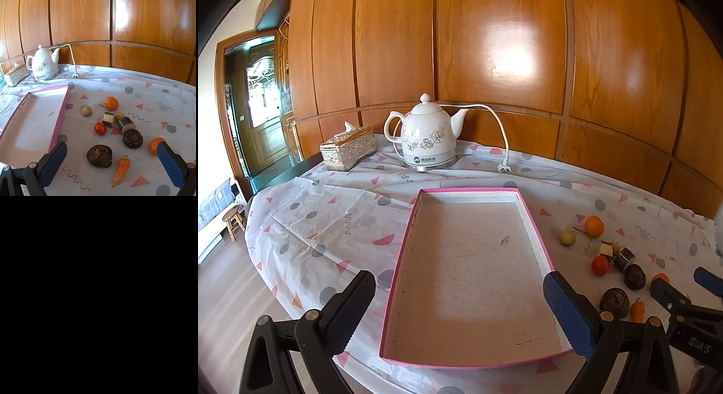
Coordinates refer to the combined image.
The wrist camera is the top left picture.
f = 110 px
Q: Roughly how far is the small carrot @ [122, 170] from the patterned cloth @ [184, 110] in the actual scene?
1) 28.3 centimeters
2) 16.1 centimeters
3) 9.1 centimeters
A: 1) 28.3 centimeters
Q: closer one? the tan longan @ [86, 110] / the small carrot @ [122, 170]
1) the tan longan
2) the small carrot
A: 2) the small carrot
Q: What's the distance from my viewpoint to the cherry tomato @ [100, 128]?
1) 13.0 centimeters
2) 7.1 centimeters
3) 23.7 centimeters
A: 3) 23.7 centimeters
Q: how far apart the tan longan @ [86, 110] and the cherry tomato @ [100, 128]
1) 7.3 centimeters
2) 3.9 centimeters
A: 1) 7.3 centimeters
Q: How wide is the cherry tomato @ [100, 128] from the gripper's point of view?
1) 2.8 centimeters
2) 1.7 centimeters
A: 1) 2.8 centimeters
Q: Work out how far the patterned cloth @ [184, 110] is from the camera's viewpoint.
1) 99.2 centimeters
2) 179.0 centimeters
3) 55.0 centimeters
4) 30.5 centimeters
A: 4) 30.5 centimeters
